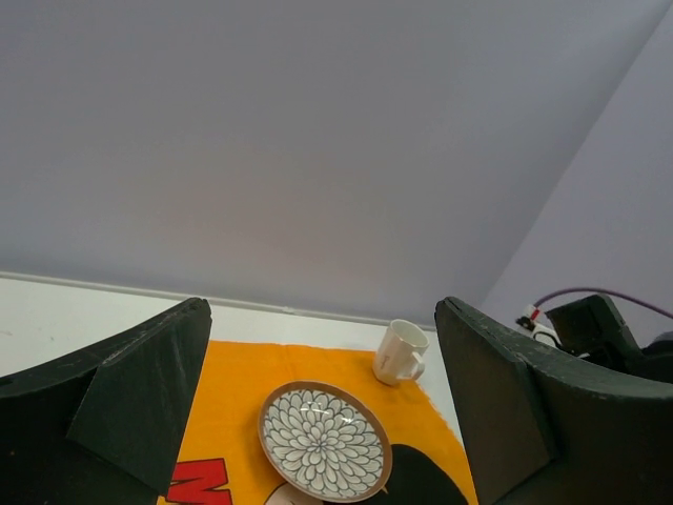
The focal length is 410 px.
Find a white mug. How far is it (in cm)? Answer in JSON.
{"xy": [398, 360], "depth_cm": 77.1}
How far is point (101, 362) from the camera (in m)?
0.09
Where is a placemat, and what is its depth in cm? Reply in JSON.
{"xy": [223, 468], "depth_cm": 51.5}
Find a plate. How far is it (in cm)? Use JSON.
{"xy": [326, 442], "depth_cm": 61.1}
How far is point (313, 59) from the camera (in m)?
0.67
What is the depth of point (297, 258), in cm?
87.2
